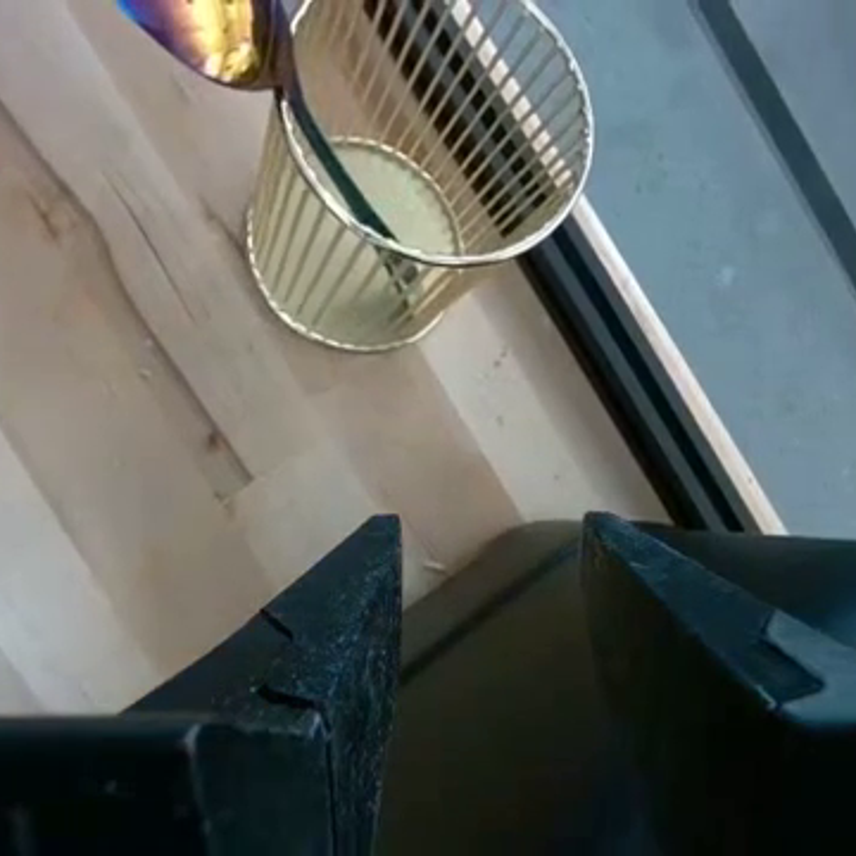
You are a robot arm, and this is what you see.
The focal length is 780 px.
Prompt: Report fingertip-to-cup seen at 403,177 range. Answer in mm. Answer in a sentence.
Response: The straight-line distance between the gripper tips and the cup seen at 403,177 is 208 mm.

